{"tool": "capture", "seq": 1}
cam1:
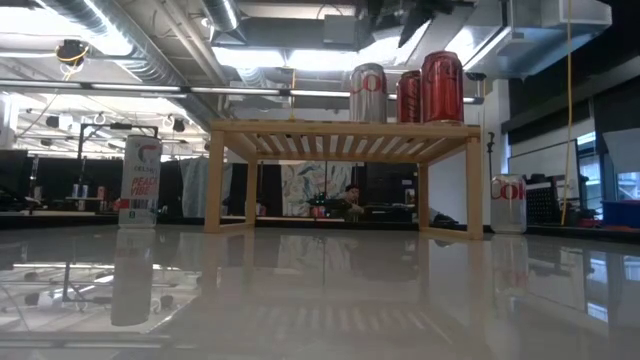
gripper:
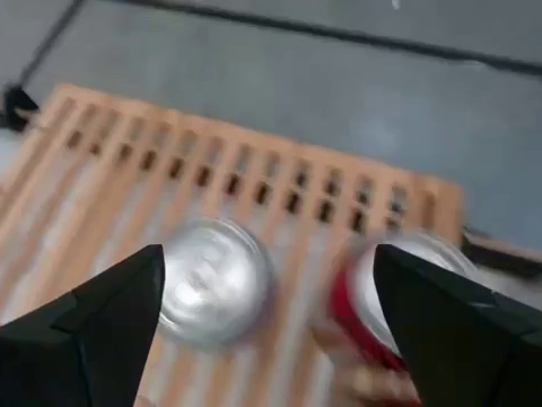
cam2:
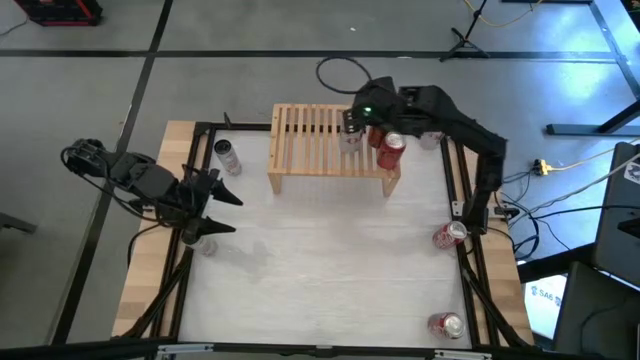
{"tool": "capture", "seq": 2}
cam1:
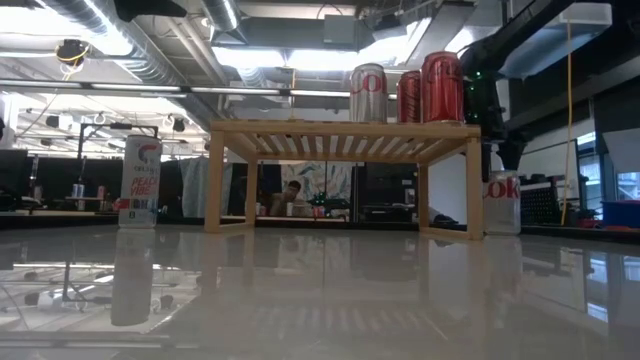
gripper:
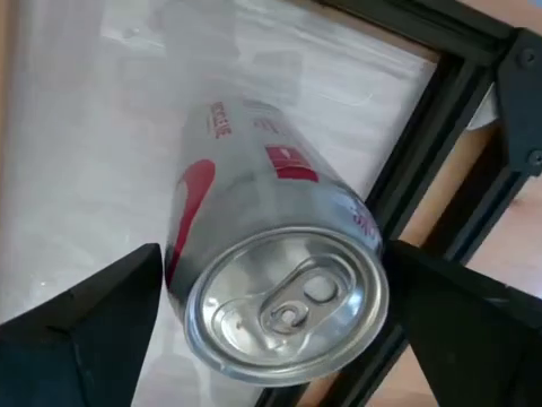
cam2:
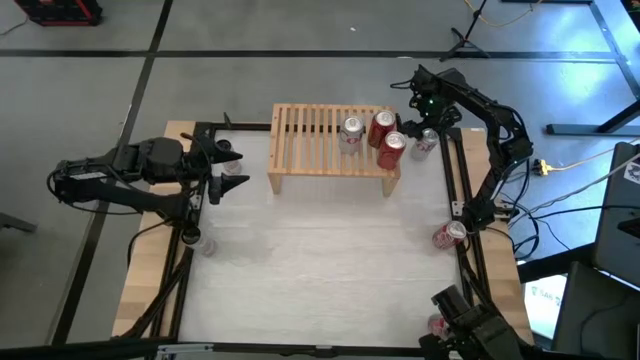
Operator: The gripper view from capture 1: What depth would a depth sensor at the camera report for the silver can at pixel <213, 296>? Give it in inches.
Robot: 6.4 in
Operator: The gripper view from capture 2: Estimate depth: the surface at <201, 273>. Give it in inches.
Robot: 3.4 in
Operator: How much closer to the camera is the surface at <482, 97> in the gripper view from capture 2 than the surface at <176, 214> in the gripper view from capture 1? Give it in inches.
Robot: 3.8 in
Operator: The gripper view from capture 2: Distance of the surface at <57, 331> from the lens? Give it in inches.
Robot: 2.3 in
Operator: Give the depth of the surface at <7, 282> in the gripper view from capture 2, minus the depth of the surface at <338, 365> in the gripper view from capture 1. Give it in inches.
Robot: -1.5 in
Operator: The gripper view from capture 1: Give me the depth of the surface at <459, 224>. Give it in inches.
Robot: 11.8 in
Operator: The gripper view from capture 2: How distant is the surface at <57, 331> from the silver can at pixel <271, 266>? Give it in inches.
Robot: 1.9 in
